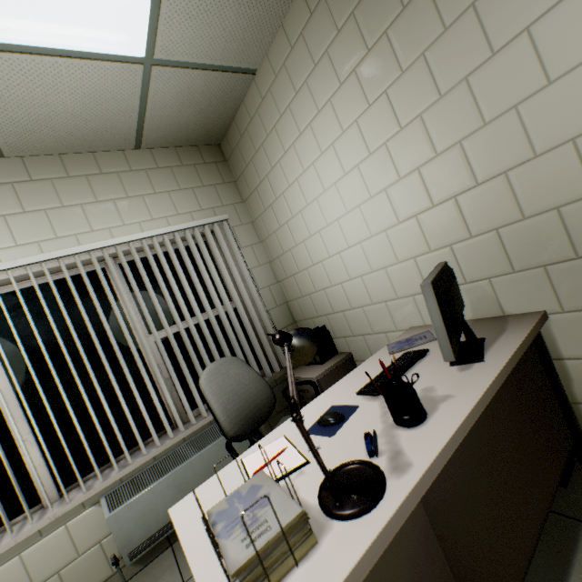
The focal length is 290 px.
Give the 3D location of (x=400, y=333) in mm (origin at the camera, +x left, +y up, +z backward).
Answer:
(-849, -328, -2254)

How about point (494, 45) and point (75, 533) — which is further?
point (75, 533)

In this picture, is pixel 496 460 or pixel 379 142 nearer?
pixel 496 460

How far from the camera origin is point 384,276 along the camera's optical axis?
7.19 feet

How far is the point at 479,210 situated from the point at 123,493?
9.97 feet

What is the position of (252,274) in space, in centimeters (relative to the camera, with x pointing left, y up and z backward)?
(42, 18, -318)

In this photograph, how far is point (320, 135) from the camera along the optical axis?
220 centimetres

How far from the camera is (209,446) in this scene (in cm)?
248

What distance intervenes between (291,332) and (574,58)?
60.7 inches

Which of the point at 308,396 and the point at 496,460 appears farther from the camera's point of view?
the point at 308,396

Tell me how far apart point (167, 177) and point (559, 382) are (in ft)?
11.2

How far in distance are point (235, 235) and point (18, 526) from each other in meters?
2.78

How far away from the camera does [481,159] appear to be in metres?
1.48

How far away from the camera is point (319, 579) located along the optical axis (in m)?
0.65

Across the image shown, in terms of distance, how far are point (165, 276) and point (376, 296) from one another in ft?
6.59

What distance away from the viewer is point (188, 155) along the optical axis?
10.1ft

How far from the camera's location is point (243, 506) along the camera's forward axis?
83 centimetres

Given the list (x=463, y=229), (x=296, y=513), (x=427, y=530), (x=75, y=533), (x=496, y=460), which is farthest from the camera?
(x=75, y=533)

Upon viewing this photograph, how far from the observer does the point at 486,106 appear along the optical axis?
55.1 inches

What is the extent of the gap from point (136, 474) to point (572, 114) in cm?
337

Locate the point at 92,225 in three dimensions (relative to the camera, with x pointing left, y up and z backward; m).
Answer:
(1.70, 0.56, -2.49)

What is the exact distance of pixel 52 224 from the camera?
2.34 m

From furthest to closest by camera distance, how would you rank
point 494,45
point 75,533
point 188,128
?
1. point 188,128
2. point 75,533
3. point 494,45
